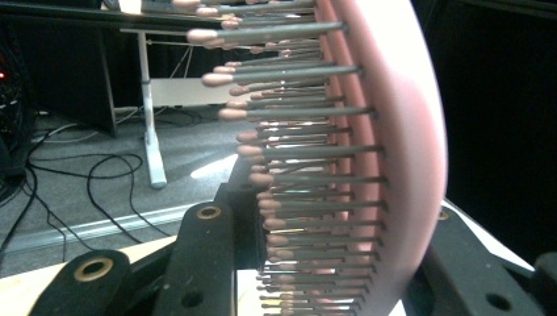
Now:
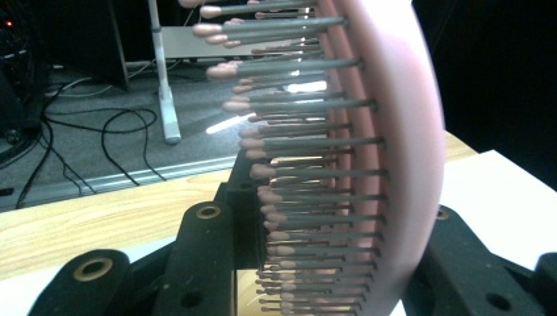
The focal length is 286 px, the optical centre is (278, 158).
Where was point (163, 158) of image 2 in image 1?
[149, 203]
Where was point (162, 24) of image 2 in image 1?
[151, 76]
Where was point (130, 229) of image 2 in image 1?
hidden
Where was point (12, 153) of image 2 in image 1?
out of view
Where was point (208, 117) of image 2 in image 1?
[192, 161]
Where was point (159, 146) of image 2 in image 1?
[145, 191]
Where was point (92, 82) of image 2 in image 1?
[78, 128]
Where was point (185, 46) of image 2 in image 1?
[172, 94]
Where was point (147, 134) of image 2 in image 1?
[133, 179]
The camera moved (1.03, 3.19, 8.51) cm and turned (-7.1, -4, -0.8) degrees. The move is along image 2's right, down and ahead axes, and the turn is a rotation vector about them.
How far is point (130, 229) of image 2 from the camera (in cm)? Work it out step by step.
In image 1: hidden, so can't triangulate
Depth ~ 30.2 cm
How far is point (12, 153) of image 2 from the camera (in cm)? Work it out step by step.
In image 1: out of view, so can't triangulate
Depth ~ 113.3 cm
